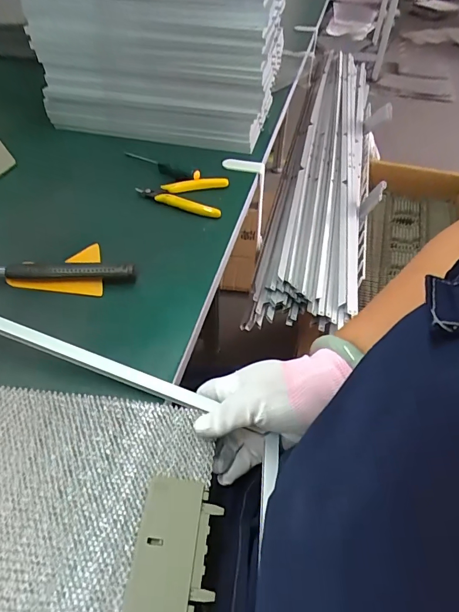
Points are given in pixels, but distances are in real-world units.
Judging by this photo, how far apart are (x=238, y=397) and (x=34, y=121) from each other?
0.580 meters

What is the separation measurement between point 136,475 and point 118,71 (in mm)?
567

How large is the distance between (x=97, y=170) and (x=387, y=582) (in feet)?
2.066

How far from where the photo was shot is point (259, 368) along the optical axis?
33.5 cm

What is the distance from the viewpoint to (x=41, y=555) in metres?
0.273

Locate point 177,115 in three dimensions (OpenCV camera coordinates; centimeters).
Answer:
(-7.7, -28.4, 60.3)

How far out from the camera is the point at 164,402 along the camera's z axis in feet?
1.136

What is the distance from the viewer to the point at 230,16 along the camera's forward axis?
1.646 feet

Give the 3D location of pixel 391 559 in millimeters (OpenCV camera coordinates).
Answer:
(61, 96, 154)

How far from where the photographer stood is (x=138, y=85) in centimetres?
60.3

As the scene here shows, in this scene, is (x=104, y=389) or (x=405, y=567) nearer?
(x=405, y=567)

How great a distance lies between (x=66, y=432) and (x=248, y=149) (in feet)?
1.551

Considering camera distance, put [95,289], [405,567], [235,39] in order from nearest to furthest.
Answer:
[405,567]
[95,289]
[235,39]

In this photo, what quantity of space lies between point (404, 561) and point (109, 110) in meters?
0.680

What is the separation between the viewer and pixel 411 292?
0.338 metres

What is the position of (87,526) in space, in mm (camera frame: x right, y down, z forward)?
(-100, 155, 286)

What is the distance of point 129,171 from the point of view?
0.619m

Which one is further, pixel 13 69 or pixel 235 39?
pixel 13 69

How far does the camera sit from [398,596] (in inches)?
5.75

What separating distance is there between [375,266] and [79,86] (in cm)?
66.3

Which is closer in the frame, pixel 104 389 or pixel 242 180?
pixel 104 389

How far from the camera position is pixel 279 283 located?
0.641 metres

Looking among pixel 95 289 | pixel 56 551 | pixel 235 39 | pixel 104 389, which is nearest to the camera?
pixel 56 551
